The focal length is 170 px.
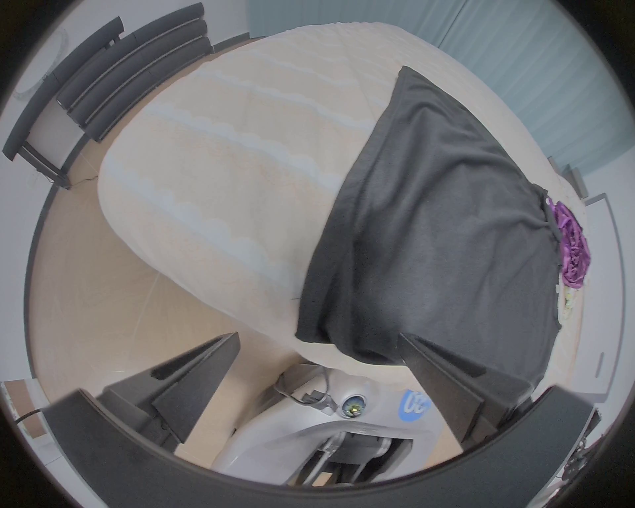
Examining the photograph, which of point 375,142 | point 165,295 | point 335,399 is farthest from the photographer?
point 165,295

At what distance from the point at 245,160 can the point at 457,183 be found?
7.89 inches

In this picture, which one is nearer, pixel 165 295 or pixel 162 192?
pixel 162 192

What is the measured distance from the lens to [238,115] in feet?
0.414

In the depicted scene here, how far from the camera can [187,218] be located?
106mm

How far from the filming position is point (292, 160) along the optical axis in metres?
0.123

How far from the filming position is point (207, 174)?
11.2 centimetres

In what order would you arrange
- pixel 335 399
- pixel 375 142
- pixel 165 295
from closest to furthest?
pixel 375 142 → pixel 335 399 → pixel 165 295

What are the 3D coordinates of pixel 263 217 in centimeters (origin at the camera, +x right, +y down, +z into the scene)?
(-3.6, -2.5, 11.2)

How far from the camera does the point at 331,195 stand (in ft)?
0.402

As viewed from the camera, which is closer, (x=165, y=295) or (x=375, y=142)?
(x=375, y=142)

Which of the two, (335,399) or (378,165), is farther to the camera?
(335,399)

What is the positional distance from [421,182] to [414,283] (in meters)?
0.089

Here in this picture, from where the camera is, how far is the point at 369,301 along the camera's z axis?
0.108 meters

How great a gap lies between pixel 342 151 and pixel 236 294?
140mm

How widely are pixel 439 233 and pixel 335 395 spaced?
29.4 centimetres

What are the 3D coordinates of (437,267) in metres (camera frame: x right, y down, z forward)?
(0.095, 0.011, 0.118)

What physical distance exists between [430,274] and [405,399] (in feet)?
1.064

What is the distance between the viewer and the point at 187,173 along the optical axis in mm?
109

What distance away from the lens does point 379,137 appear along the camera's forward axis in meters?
0.137

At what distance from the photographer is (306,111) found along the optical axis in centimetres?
13.8

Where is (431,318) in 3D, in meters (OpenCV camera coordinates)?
(0.086, 0.048, 0.110)

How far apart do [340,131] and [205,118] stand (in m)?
0.131
